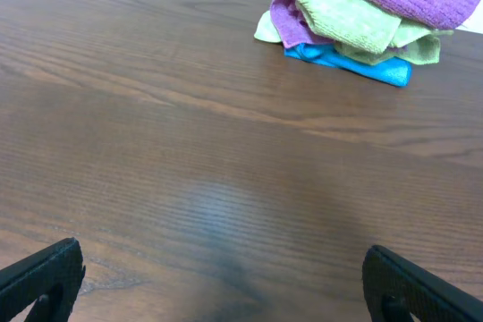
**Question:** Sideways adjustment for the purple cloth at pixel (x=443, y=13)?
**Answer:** right by 9.3 inches

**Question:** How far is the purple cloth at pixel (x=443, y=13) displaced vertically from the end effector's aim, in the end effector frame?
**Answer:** up by 3.4 inches

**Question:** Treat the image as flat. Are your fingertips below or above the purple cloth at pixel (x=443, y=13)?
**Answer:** below

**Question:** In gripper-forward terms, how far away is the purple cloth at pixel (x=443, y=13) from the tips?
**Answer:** approximately 10.9 inches

